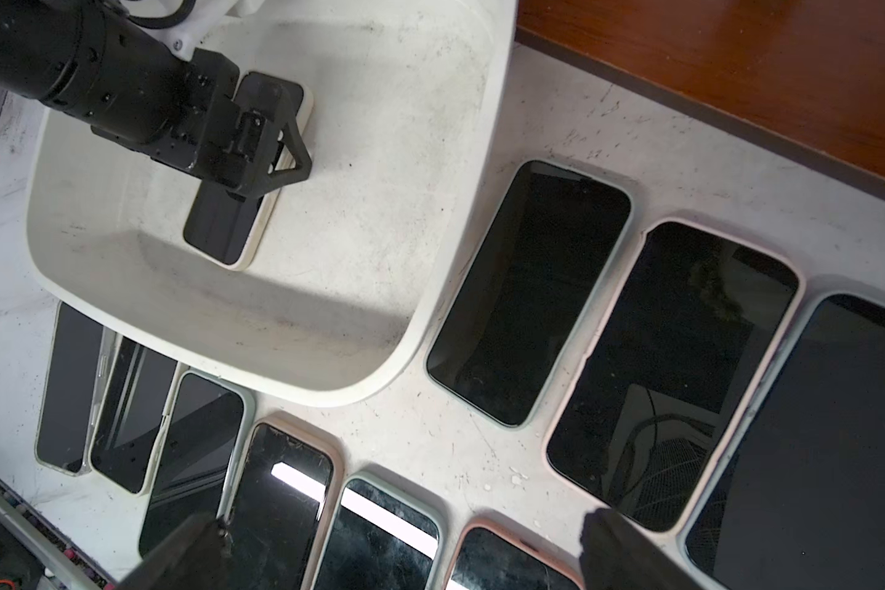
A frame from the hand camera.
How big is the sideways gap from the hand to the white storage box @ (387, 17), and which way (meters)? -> Left: 0.012 meters
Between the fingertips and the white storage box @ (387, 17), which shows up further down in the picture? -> The fingertips
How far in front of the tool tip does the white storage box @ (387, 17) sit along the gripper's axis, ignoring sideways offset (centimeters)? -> 30.8 centimeters
